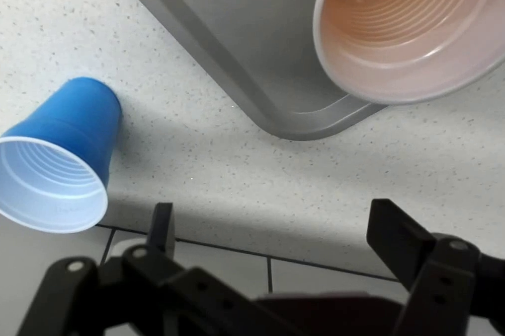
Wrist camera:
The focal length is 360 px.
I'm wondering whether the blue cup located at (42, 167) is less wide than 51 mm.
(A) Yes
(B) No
(B) No

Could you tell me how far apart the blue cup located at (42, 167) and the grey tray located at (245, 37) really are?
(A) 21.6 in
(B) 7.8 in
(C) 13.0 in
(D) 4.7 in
(B) 7.8 in

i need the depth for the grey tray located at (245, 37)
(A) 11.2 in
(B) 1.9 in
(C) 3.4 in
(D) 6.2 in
(A) 11.2 in

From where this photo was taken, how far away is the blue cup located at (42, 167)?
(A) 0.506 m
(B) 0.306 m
(B) 0.306 m

